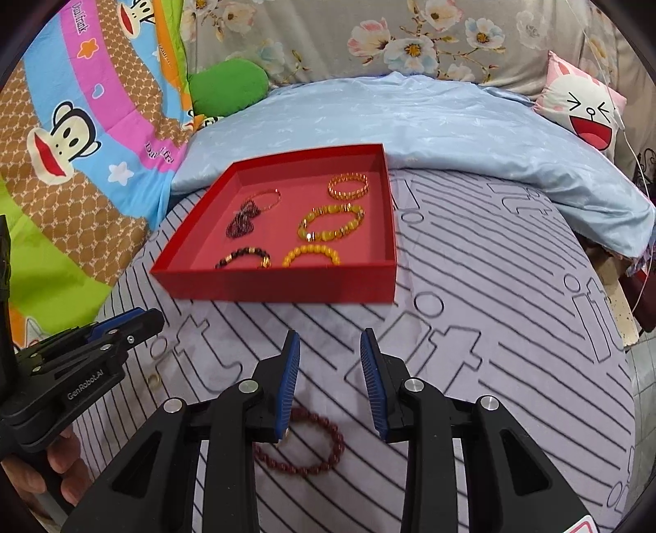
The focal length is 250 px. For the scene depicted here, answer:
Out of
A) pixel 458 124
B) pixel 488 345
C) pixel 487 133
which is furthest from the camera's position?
pixel 458 124

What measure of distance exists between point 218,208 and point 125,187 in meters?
0.27

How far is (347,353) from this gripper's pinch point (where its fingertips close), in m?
0.06

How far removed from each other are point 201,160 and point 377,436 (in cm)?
53.5

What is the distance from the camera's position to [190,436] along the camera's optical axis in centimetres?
6.0

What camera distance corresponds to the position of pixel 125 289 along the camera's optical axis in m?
0.28

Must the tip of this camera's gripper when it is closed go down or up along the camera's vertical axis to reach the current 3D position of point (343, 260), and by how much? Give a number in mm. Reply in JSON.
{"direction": "up", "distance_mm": 51}

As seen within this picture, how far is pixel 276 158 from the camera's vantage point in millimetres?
352

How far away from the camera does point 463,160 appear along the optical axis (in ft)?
1.02

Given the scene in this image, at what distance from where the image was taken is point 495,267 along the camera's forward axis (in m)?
0.21

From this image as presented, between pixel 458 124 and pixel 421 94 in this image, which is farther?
pixel 421 94

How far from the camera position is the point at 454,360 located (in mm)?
165

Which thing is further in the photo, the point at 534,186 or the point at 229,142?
the point at 229,142

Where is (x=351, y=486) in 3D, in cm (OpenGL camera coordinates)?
(1.5, -13.5, -12.1)

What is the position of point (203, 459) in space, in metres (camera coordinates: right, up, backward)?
(-0.096, -0.140, -0.138)

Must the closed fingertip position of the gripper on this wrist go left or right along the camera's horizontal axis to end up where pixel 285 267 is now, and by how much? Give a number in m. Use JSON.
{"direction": "left", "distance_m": 0.032}

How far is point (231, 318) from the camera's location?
0.730ft

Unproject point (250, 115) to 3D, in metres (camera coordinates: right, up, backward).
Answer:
(-0.254, 0.517, -0.670)

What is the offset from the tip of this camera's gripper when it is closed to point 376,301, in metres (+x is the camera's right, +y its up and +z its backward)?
(0.037, 0.016, -0.074)

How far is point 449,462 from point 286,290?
177mm

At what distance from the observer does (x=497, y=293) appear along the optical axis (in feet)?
0.63

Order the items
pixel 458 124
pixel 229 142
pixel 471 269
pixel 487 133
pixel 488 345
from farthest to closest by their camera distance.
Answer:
pixel 229 142 → pixel 458 124 → pixel 487 133 → pixel 471 269 → pixel 488 345

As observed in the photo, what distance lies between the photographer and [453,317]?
0.19 m

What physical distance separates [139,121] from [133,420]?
25.82 inches

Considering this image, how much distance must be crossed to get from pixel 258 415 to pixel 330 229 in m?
0.23

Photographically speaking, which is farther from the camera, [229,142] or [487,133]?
[229,142]

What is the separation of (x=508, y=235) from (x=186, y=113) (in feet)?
2.95
